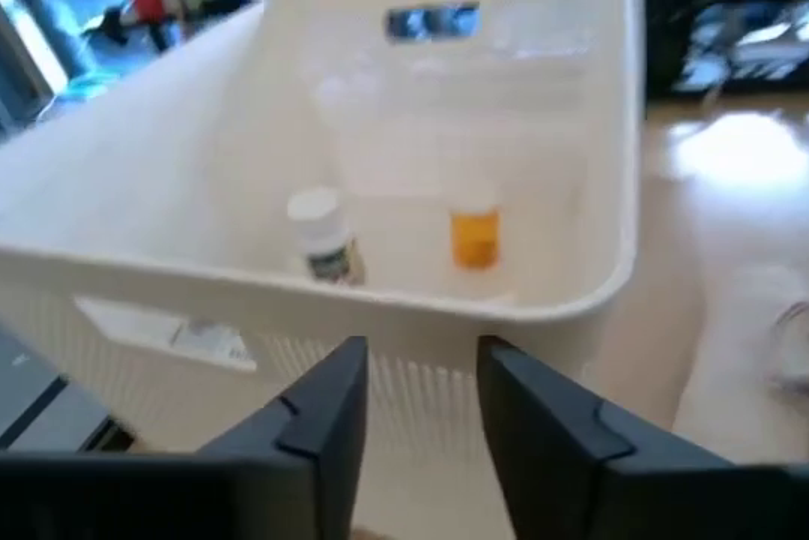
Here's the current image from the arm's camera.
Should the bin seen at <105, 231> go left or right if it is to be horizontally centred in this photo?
Right.
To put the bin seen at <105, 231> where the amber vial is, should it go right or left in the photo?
Right.
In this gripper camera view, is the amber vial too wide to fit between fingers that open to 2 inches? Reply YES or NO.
NO.
